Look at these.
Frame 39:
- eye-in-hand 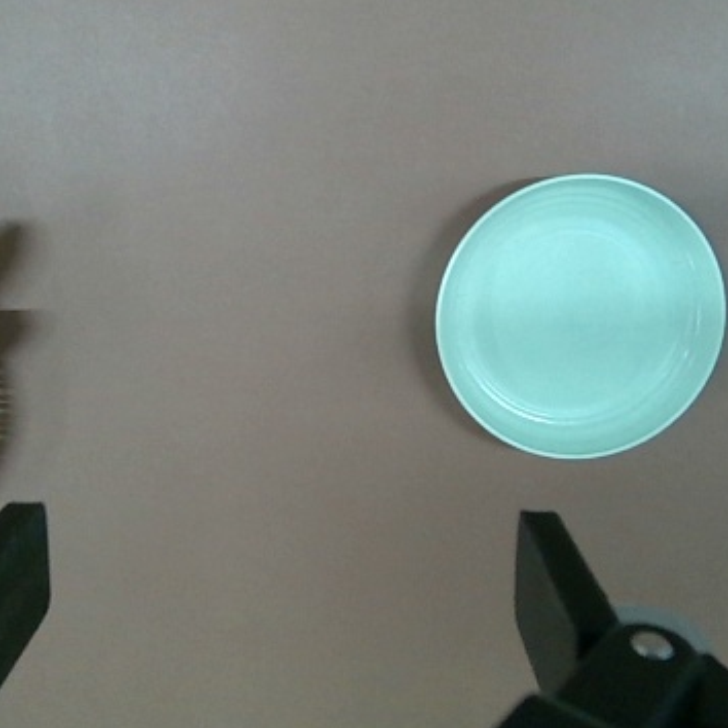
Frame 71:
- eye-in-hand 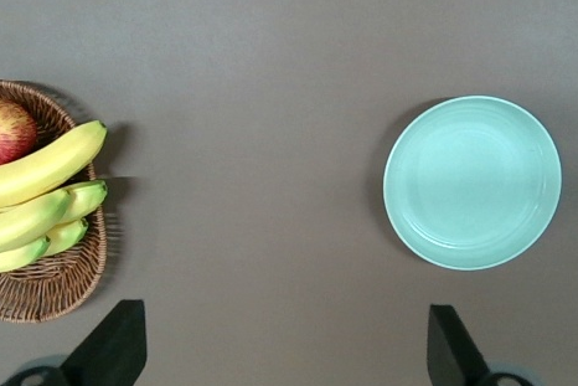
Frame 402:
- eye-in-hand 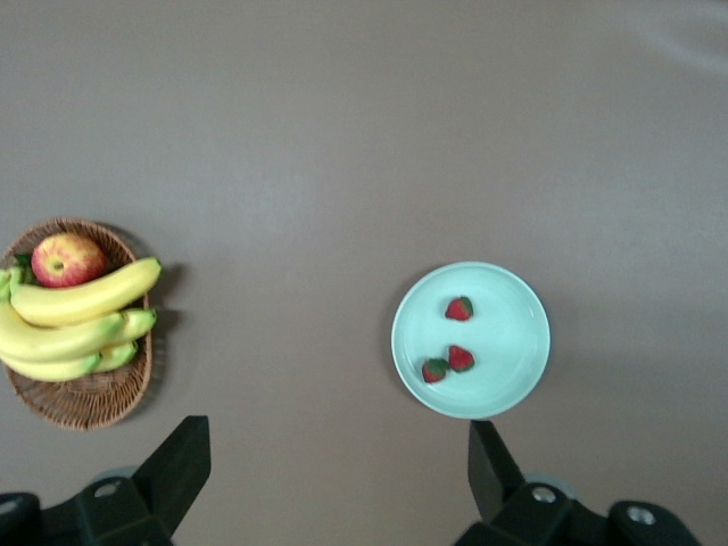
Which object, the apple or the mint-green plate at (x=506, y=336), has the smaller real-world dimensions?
apple

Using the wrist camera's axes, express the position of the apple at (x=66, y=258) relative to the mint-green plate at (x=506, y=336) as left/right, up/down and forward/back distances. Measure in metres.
left by 0.540; up by 0.098; back by 0.050

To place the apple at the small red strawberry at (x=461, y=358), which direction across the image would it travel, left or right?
right

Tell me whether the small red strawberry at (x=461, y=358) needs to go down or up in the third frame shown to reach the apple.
up

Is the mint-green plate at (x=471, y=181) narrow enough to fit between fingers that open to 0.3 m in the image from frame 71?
Yes

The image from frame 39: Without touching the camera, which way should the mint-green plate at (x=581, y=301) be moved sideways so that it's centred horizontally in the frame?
left

